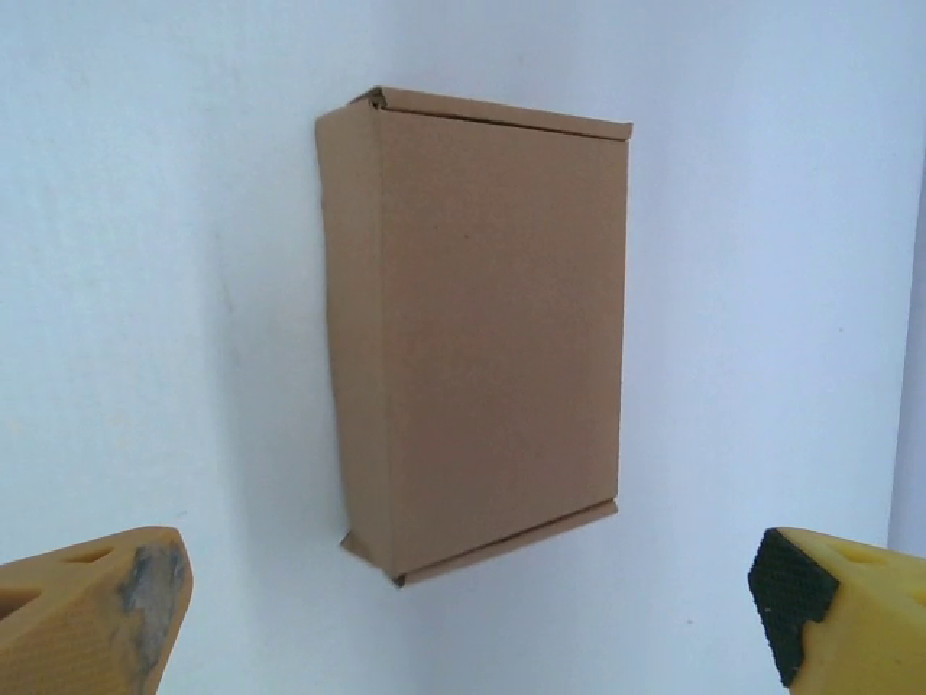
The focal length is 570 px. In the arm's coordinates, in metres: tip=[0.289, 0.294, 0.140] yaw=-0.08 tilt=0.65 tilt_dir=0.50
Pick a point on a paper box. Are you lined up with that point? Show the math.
Paper box: pixel (485, 326)
Going straight down, the gripper lands at: (281, 417)
Offset right in the image ≈ 0.053 m
Offset up in the image ≈ 0.032 m
Image right, in the arm's axes = (cos(yaw), sin(yaw)) = (cos(-0.08), sin(-0.08)) = (0.997, -0.080)
Image up, in the arm's axes = (-sin(yaw), cos(yaw)) = (0.080, 0.997)
Move = offset right · image right + offset up · image up = 0.053 · (0.997, -0.080) + 0.032 · (0.080, 0.997) = (0.055, 0.028) m
New position = tip + move = (0.289, 0.294) + (0.055, 0.028) = (0.344, 0.322) m
Distance to move = √(0.055² + 0.028²) = 0.062 m
Lined up (within 0.02 m)? 0.062 ≥ 0.02, so no
